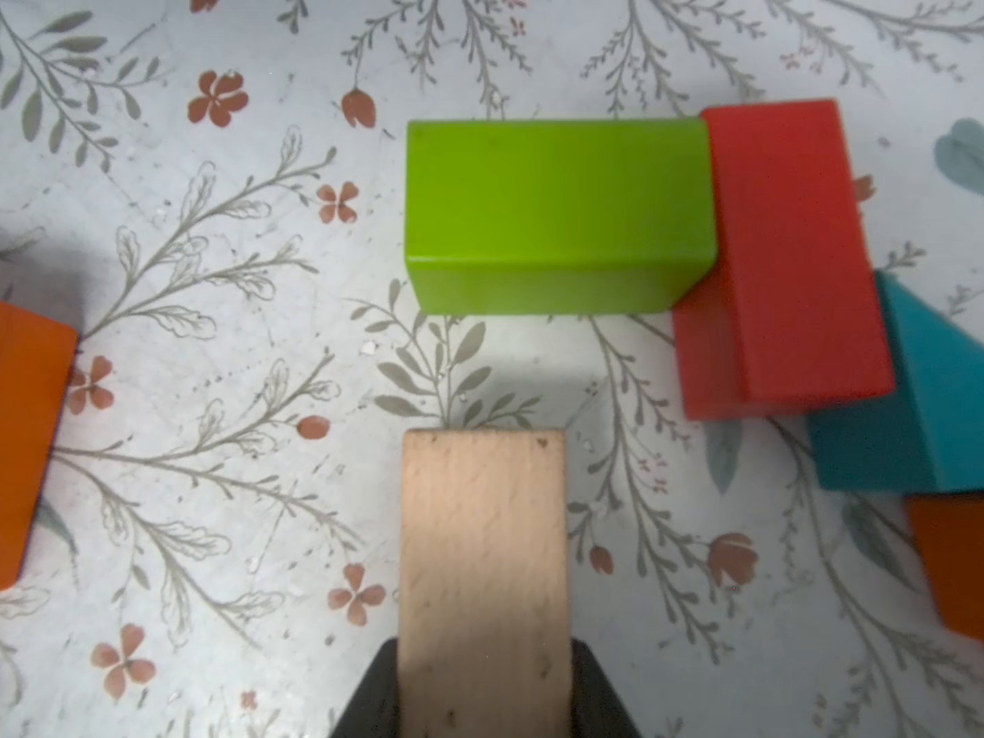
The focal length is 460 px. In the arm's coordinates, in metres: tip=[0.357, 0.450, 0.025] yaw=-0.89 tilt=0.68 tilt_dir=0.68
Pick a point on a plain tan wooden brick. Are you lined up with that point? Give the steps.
Plain tan wooden brick: pixel (484, 546)
Going straight down, the gripper lands at: (492, 670)
Gap right in the image ≈ -0.001 m
Gap up in the image ≈ 0.024 m
Image right, in the arm's axes = (cos(yaw), sin(yaw)) = (cos(-0.89), sin(-0.89)) = (0.629, -0.777)
Image up, in the arm's axes = (-sin(yaw), cos(yaw)) = (0.777, 0.629)
Move = gap right × image right + gap up × image up = -0.001 × (0.629, -0.777) + 0.024 × (0.777, 0.629) = (0.018, 0.016) m
New position = tip + move = (0.357, 0.450) + (0.018, 0.016) = (0.375, 0.466) m
Length of the move = √(0.018² + 0.016²) = 0.024 m
Lined up (within 0.02 m)? 0.024 ≥ 0.02, so no
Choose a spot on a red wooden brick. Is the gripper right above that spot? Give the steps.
Red wooden brick: pixel (787, 249)
Going straight down, the gripper lands at: (492, 670)
Gap right in the image ≈ 0.057 m
Gap up in the image ≈ 0.076 m
Image right, in the arm's axes = (cos(yaw), sin(yaw)) = (cos(-0.89), sin(-0.89)) = (0.629, -0.777)
Image up, in the arm's axes = (-sin(yaw), cos(yaw)) = (0.777, 0.629)
Move = gap right × image right + gap up × image up = 0.057 × (0.629, -0.777) + 0.076 × (0.777, 0.629) = (0.095, 0.004) m
New position = tip + move = (0.357, 0.450) + (0.095, 0.004) = (0.452, 0.454) m
Length of the move = √(0.095² + 0.004²) = 0.095 m
Lined up (within 0.02 m)? 0.095 ≥ 0.02, so no
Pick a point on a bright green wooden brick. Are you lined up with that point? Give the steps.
Bright green wooden brick: pixel (557, 208)
Going straight down, the gripper lands at: (492, 670)
Gap right in the image ≈ 0.012 m
Gap up in the image ≈ 0.083 m
Image right, in the arm's axes = (cos(yaw), sin(yaw)) = (cos(-0.89), sin(-0.89)) = (0.629, -0.777)
Image up, in the arm's axes = (-sin(yaw), cos(yaw)) = (0.777, 0.629)
Move = gap right × image right + gap up × image up = 0.012 × (0.629, -0.777) + 0.083 × (0.777, 0.629) = (0.072, 0.043) m
New position = tip + move = (0.357, 0.450) + (0.072, 0.043) = (0.429, 0.493) m
Length of the move = √(0.072² + 0.043²) = 0.084 m
Lined up (within 0.02 m)? 0.084 ≥ 0.02, so no
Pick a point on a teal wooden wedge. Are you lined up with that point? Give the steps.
Teal wooden wedge: pixel (967, 408)
Going straight down, the gripper lands at: (492, 670)
Gap right in the image ≈ 0.087 m
Gap up in the image ≈ 0.048 m
Image right, in the arm's axes = (cos(yaw), sin(yaw)) = (cos(-0.89), sin(-0.89)) = (0.629, -0.777)
Image up, in the arm's axes = (-sin(yaw), cos(yaw)) = (0.777, 0.629)
Move = gap right × image right + gap up × image up = 0.087 × (0.629, -0.777) + 0.048 × (0.777, 0.629) = (0.092, -0.037) m
New position = tip + move = (0.357, 0.450) + (0.092, -0.037) = (0.449, 0.413) m
Length of the move = √(0.092² + (-0.037)²) = 0.099 m
Lined up (within 0.02 m)? 0.099 ≥ 0.02, so no
